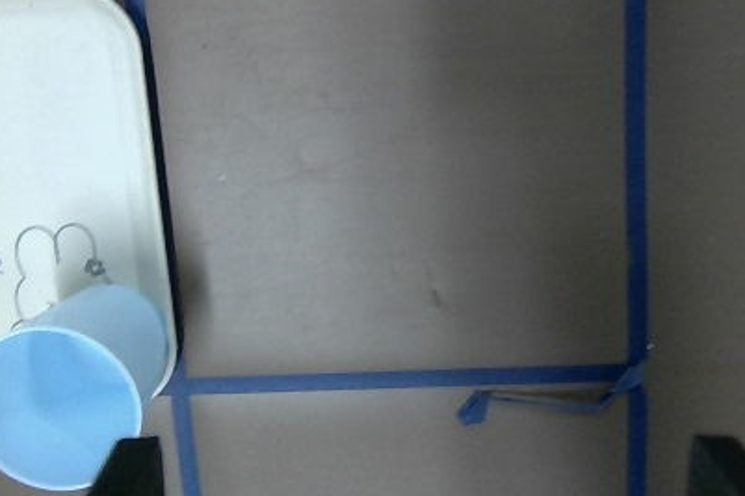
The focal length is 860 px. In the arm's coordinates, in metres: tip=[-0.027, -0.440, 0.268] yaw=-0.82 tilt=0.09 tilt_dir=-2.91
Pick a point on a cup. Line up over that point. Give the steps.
Cup: at (62, 387)
Where the gripper would land: (416, 161)
Error right in the picture ≈ -0.171 m
Error up in the picture ≈ -0.104 m
Picture right, in the arm's axes = (cos(yaw), sin(yaw)) = (cos(-0.82), sin(-0.82)) = (0.682, -0.731)
Picture up, in the arm's axes = (-sin(yaw), cos(yaw)) = (0.731, 0.682)
Move = error right × picture right + error up × picture up = -0.171 × (0.682, -0.731) + (-0.104) × (0.731, 0.682) = (-0.193, 0.054) m
Target = tip + move = (-0.027, -0.440) + (-0.193, 0.054) = (-0.220, -0.386) m
Distance to move = √((-0.193)² + 0.054²) = 0.200 m
Lined up before the move (within 0.02 m)? 0.200 ≥ 0.02, so no
